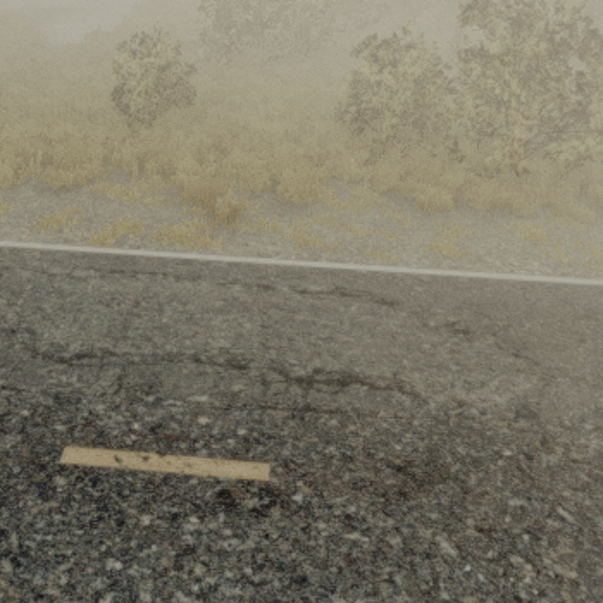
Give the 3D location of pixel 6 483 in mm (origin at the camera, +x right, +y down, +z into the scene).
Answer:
(-2390, 1463, 4207)

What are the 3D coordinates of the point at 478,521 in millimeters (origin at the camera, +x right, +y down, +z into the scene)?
(1313, 1684, 4655)

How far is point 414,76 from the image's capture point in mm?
11581

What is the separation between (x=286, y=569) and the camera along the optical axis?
4.07 m

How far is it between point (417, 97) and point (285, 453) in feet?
30.6

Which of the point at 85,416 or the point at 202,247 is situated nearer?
the point at 85,416

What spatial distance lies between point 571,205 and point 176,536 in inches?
353

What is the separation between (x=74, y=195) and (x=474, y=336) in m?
6.78

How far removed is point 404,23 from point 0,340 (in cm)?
2443

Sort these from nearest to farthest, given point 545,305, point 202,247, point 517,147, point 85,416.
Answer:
point 85,416 < point 545,305 < point 202,247 < point 517,147

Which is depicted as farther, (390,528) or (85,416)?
(85,416)

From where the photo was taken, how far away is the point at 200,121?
41.4 feet

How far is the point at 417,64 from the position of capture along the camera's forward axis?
38.0 feet

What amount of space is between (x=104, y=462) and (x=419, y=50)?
34.1ft

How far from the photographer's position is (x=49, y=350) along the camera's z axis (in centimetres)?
552

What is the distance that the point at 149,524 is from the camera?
4.15 m

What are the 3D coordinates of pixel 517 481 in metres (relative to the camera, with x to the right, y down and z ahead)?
(1.74, 1.48, 5.03)

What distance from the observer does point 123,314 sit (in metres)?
6.22

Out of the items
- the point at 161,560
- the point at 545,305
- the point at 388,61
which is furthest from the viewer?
the point at 388,61

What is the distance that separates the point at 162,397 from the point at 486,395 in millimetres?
3193

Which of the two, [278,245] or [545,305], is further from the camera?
[278,245]

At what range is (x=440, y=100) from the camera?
36.5ft

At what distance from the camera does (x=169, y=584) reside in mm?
3831
